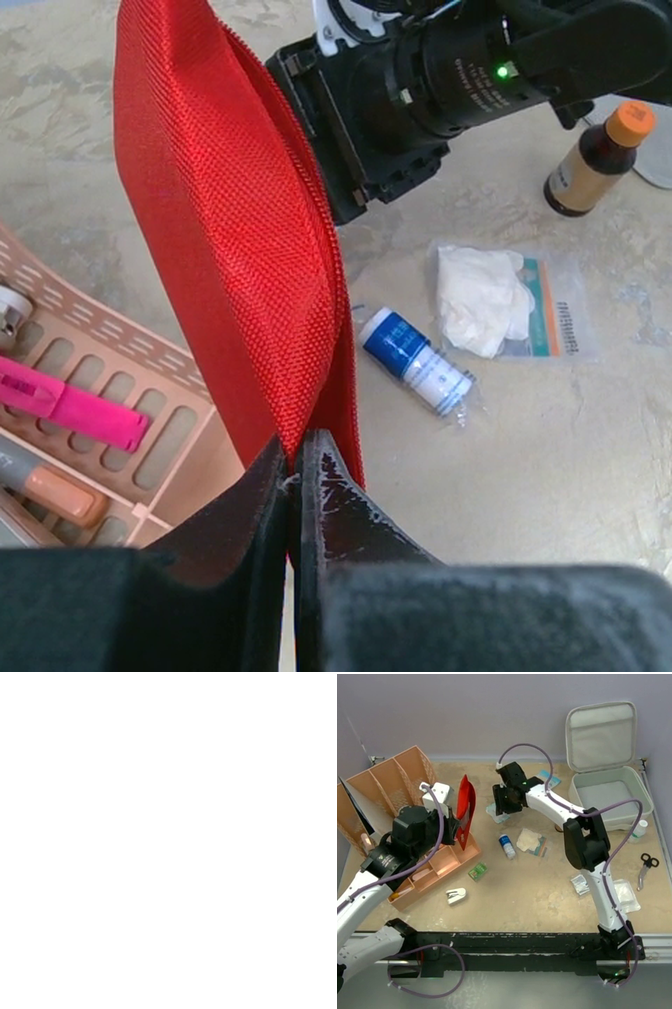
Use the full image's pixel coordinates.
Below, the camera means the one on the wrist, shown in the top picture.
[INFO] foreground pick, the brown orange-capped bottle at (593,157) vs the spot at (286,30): the brown orange-capped bottle at (593,157)
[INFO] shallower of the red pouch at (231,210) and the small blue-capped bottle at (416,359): the red pouch
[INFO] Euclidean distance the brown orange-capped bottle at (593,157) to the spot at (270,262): 15 inches
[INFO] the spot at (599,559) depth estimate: 16 inches
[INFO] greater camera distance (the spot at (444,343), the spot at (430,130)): the spot at (444,343)
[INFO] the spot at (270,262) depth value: 5 inches
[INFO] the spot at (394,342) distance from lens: 16 inches
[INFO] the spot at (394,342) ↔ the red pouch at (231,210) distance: 11 inches
